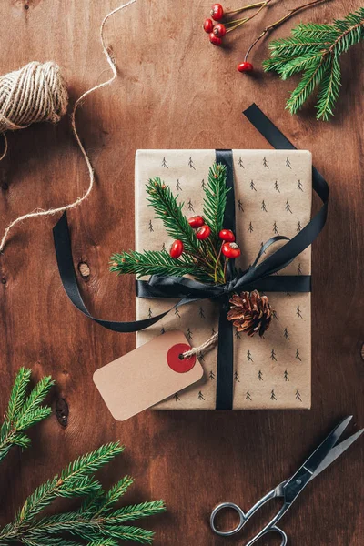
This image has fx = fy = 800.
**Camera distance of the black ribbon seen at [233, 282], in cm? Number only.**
76.2

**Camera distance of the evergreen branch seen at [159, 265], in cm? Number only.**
74.4

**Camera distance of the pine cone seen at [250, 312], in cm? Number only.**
74.6

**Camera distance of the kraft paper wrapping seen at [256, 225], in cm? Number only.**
79.0

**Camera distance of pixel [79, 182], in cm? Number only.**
87.2

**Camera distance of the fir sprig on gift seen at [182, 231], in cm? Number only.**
73.5

